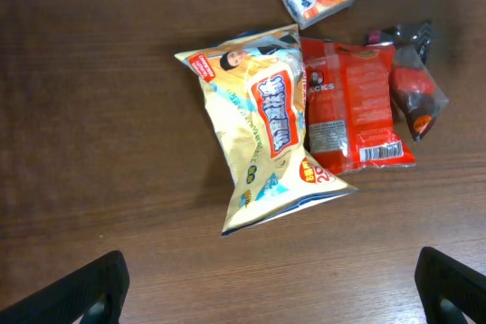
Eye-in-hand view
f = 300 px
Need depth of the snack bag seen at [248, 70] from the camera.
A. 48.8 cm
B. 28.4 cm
B

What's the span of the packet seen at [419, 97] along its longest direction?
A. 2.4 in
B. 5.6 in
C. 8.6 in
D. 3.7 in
D

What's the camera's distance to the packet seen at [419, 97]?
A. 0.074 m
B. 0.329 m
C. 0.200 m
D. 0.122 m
B

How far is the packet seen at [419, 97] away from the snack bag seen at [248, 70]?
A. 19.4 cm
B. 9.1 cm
A

